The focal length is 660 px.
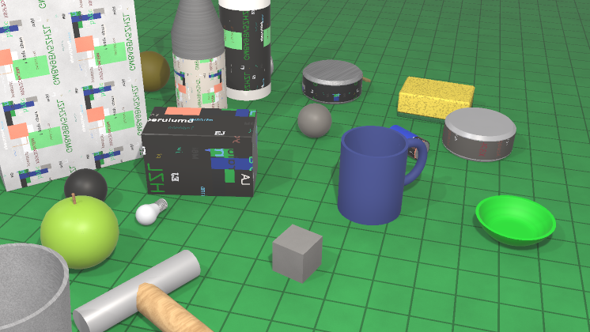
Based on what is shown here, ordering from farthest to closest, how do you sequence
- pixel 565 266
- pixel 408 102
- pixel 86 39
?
pixel 408 102 > pixel 86 39 > pixel 565 266

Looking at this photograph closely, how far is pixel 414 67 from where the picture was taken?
103.8 cm

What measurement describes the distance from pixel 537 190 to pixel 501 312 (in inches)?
8.54

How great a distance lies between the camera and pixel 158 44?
1105mm

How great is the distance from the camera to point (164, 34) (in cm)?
114.8

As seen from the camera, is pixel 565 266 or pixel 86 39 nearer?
pixel 565 266

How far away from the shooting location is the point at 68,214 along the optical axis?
1.902ft

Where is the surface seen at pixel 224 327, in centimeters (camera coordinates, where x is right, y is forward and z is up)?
(-5.9, 54.9, -13.4)

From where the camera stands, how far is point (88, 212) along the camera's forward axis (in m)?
0.58

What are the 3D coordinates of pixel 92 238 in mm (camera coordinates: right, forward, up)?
(-176, 579, -63)

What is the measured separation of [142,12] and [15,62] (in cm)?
61.5

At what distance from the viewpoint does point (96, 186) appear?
0.67m

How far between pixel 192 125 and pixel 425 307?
30.3 cm

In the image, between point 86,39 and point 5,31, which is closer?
point 5,31

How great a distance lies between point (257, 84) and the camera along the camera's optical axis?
91.8 cm

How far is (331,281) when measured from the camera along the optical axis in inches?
23.63

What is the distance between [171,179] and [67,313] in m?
0.28
